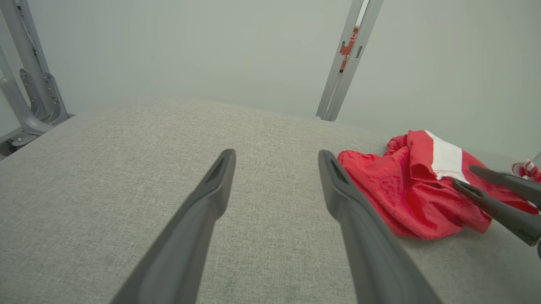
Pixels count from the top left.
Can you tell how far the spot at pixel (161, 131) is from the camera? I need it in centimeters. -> approx. 30.5 centimeters
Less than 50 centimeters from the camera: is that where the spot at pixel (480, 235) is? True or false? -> true
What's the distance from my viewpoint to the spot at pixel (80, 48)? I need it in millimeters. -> approx. 657 millimeters
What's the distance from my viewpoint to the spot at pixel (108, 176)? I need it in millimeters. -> approx. 225 millimeters
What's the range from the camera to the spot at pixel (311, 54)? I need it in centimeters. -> approx. 65.6 centimeters
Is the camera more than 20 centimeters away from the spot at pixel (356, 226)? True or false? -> false
